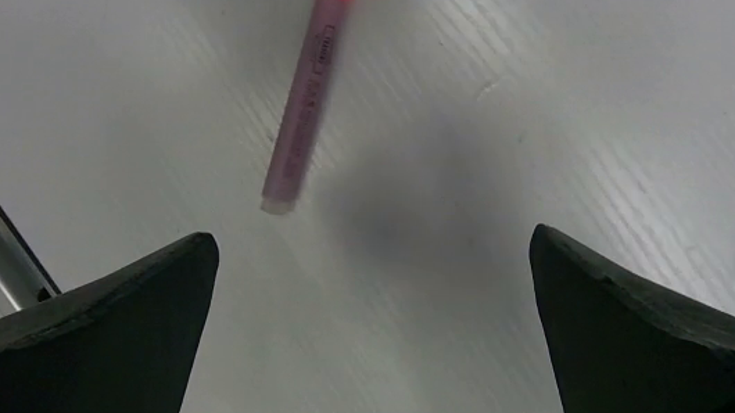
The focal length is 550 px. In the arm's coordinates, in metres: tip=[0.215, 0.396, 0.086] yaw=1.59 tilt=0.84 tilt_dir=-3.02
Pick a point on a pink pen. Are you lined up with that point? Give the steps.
Pink pen: at (294, 146)
Where the gripper would land if lowered vertically: (394, 218)
Error right in the picture ≈ -0.035 m
Error up in the picture ≈ 0.027 m
Picture right, in the arm's axes = (cos(yaw), sin(yaw)) = (cos(1.59), sin(1.59)) = (-0.019, 1.000)
Picture up, in the arm's axes = (-sin(yaw), cos(yaw)) = (-1.000, -0.019)
Move = error right × picture right + error up × picture up = -0.035 × (-0.019, 1.000) + 0.027 × (-1.000, -0.019) = (-0.026, -0.036) m
Target = tip + move = (0.215, 0.396) + (-0.026, -0.036) = (0.189, 0.360) m
Length of the move = √((-0.026)² + (-0.036)²) = 0.044 m
Lined up (within 0.02 m)? 0.044 ≥ 0.02, so no
